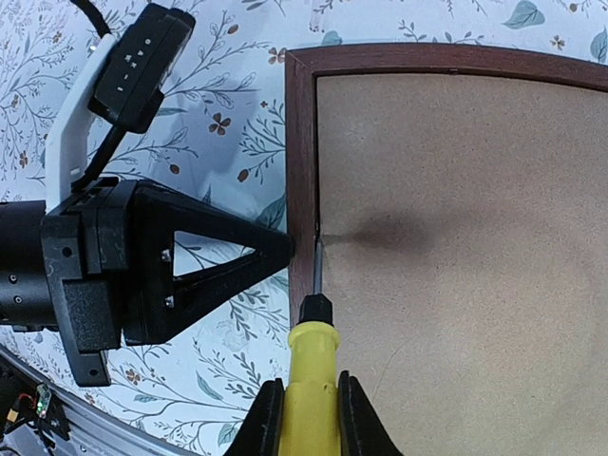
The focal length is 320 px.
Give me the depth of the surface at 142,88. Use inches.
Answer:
The camera is 4 in from the surface at 142,88.
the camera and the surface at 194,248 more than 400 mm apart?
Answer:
No.
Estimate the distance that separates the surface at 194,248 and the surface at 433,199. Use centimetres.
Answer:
That's roughly 15 cm.
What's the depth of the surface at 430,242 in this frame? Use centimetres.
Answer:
Maybe 16 cm.
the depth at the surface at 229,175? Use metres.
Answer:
I'd say 0.19 m.
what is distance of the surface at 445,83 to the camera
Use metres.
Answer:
Roughly 0.15 m.
